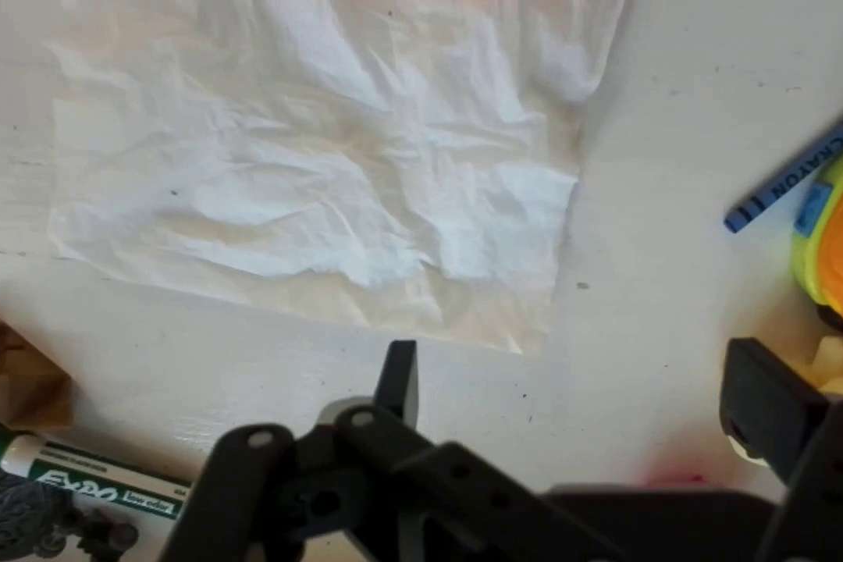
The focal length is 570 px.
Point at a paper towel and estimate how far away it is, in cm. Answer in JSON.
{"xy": [338, 179], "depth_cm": 23.1}
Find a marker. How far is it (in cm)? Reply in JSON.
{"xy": [108, 477], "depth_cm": 26.4}
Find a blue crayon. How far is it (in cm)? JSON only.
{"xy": [809, 163], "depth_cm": 23.9}
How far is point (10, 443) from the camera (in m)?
0.256
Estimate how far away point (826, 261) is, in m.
0.239
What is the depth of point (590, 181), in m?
0.242
